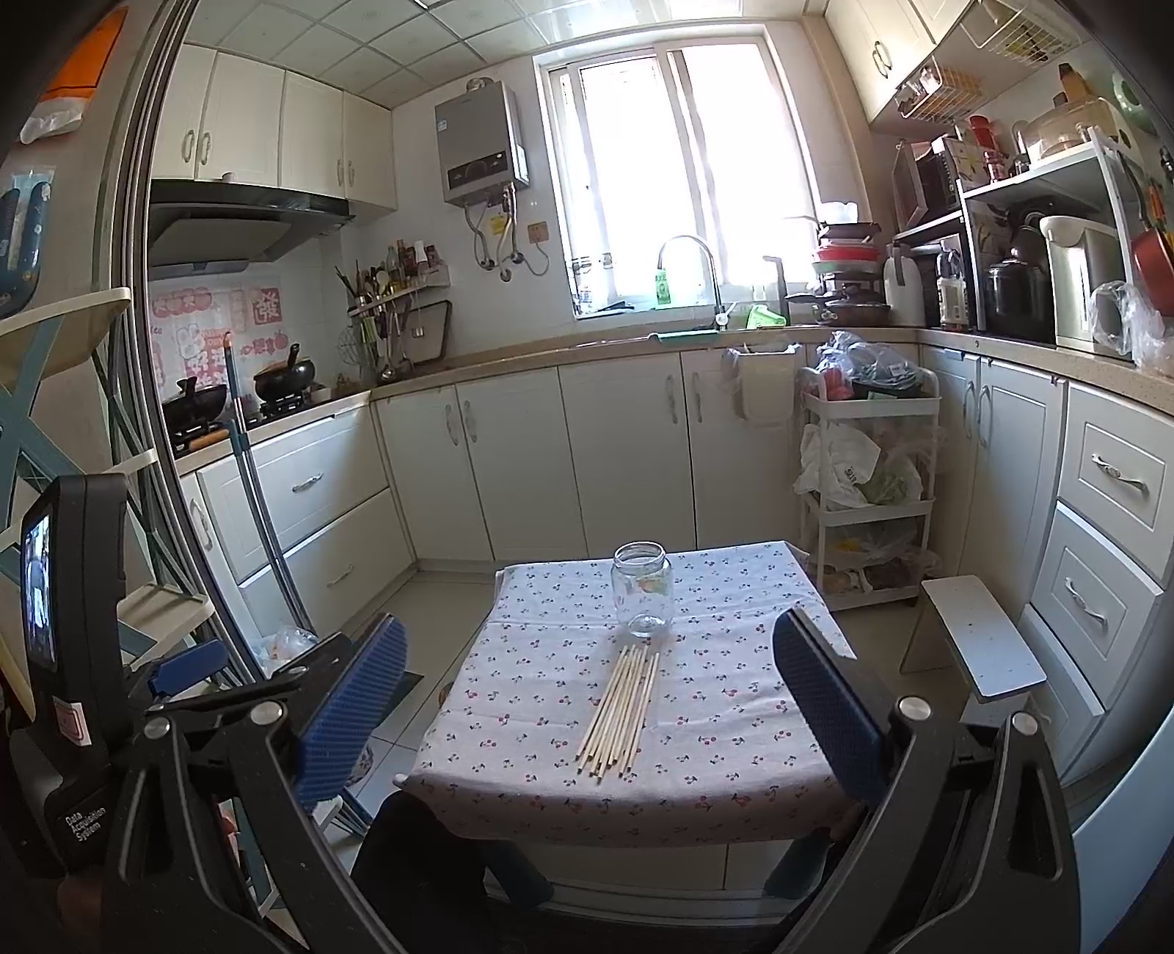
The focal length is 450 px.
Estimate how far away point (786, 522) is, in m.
1.332
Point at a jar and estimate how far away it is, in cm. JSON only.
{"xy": [642, 571], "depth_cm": 57.7}
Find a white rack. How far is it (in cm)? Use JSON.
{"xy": [821, 412], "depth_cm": 98.5}
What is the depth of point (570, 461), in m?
1.453
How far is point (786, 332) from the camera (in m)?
1.124
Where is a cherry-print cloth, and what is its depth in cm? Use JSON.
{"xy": [731, 763], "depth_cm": 37.3}
